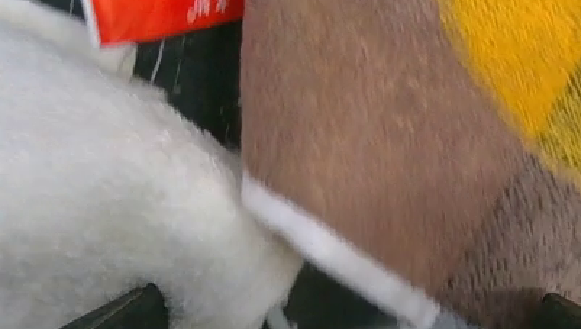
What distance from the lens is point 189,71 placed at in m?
0.161

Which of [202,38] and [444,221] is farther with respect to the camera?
[202,38]

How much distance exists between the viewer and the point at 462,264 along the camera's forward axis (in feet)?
0.427

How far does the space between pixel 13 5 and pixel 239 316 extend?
0.087 m

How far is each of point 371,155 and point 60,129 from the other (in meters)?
0.065

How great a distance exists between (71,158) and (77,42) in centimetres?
3.2

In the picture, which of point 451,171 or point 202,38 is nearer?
point 451,171

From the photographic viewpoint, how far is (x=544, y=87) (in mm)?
133

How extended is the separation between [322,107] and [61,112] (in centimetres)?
5.5

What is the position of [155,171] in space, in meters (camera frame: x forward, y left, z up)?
(0.136, 0.028, -0.002)

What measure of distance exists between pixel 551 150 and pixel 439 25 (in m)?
0.036

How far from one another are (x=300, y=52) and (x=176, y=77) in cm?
4.6

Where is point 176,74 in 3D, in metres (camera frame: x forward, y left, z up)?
(0.161, 0.028, 0.022)

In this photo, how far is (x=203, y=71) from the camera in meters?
0.161

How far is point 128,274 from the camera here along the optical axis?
0.141 meters

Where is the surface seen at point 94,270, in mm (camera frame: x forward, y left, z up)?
(141, 43, -23)

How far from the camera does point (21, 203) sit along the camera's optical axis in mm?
136

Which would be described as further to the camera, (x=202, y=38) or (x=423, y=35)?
(x=202, y=38)

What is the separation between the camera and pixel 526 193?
13.3cm

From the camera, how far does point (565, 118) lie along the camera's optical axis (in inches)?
5.21

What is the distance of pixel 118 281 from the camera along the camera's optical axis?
142 millimetres
